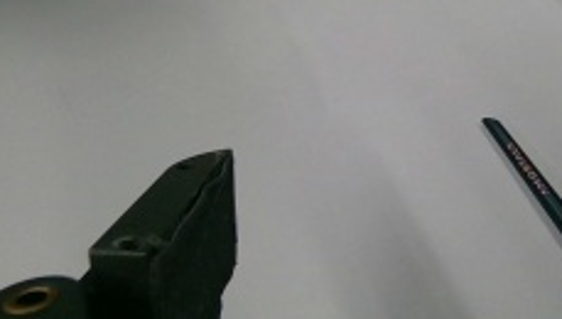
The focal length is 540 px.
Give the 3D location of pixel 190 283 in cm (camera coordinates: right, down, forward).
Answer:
(-1.3, 1.8, 8.0)

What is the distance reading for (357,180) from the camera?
195 mm

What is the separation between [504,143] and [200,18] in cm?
16.3

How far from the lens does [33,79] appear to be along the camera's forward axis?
0.927ft

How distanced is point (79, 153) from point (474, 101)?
0.169 meters

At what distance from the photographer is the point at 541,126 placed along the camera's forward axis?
0.600 feet

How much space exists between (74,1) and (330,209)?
20.6 cm

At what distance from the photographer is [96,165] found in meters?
0.238

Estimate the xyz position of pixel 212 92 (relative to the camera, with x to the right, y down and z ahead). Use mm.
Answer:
(-29, -30, 242)

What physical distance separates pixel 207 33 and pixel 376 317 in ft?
0.531

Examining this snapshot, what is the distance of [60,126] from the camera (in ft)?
0.846

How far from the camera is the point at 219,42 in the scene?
0.258 m

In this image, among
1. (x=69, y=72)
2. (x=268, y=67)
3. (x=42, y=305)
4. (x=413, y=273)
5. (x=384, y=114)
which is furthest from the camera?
(x=69, y=72)

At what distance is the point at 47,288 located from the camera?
0.072m

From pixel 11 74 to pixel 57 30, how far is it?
0.109 feet

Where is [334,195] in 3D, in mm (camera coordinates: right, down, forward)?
(20, 13, 195)

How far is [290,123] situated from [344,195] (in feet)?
0.138

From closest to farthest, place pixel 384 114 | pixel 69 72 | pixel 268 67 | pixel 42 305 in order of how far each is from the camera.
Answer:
pixel 42 305
pixel 384 114
pixel 268 67
pixel 69 72

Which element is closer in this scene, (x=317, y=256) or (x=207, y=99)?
(x=317, y=256)

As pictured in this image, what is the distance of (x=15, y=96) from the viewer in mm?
278

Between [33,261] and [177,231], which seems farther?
[33,261]

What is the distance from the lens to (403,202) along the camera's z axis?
18.5 cm

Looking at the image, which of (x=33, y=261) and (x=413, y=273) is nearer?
(x=413, y=273)
